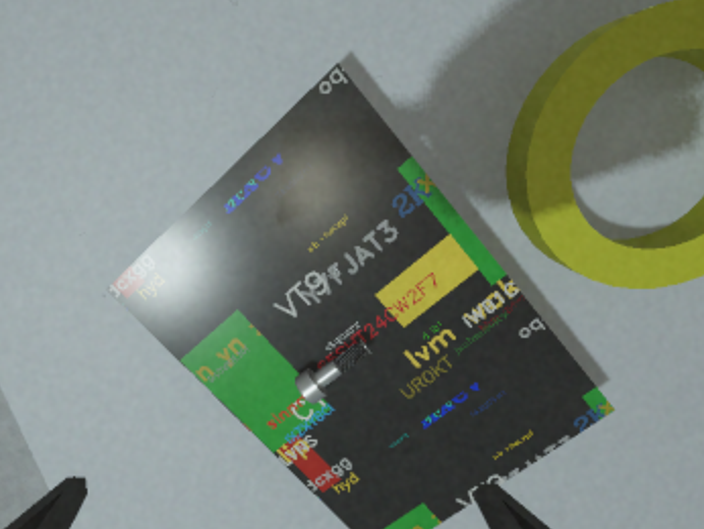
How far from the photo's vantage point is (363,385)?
267mm

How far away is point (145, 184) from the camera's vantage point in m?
0.262

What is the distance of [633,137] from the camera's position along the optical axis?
28.3cm

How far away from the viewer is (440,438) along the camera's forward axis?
0.910 ft

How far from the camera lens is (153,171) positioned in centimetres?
26.1

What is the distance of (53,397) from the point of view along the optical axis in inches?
10.96

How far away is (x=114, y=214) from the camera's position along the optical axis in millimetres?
263

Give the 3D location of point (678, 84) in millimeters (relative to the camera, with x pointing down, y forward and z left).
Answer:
(-72, 280, -133)

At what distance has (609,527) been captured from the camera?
0.329m

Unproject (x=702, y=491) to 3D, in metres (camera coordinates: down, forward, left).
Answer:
(0.125, 0.328, -0.185)
